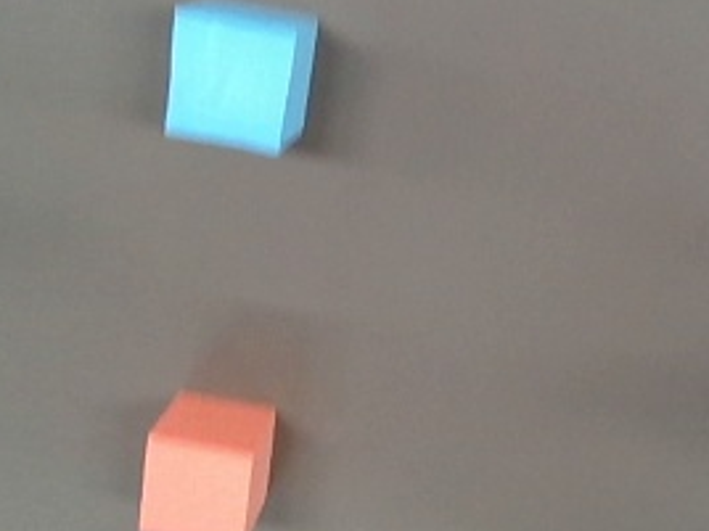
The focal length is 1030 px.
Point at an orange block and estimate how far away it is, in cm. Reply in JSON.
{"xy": [210, 442], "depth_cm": 57.8}
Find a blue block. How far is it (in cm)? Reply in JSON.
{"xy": [239, 77], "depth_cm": 50.4}
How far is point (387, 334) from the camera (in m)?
0.606
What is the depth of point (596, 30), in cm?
54.8
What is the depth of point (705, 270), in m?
0.585
